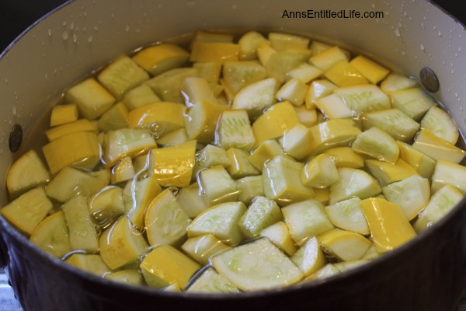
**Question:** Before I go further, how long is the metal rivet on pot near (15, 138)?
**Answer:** 0.6 inches

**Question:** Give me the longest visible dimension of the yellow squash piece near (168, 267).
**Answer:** 1.0 inches

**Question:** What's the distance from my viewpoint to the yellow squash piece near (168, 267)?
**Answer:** 14.8 inches

